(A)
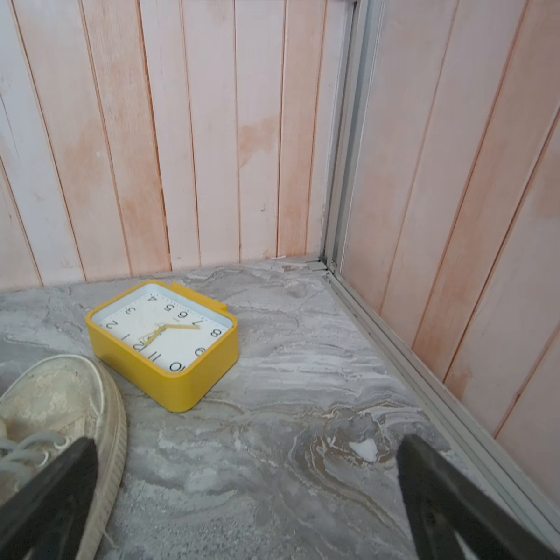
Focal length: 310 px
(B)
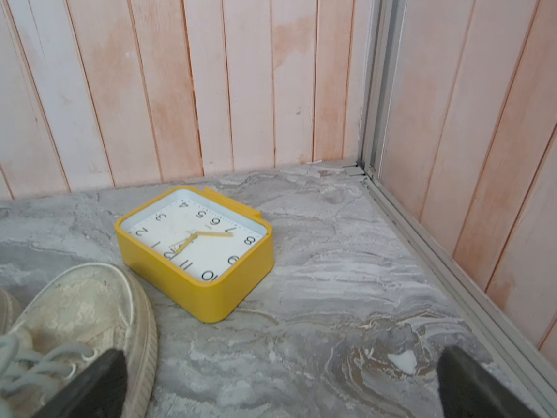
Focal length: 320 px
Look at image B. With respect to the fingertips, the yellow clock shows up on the left side of the frame.
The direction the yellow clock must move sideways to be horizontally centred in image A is right.
